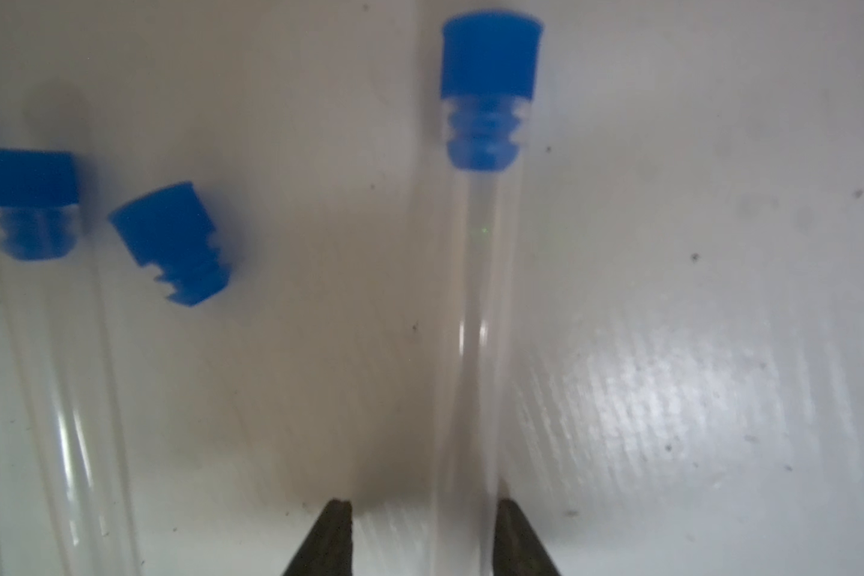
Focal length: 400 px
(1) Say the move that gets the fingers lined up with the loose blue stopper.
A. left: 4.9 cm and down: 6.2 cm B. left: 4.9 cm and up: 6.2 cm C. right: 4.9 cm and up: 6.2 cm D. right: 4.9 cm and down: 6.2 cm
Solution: B
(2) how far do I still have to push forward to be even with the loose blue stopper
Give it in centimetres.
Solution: 1.1 cm
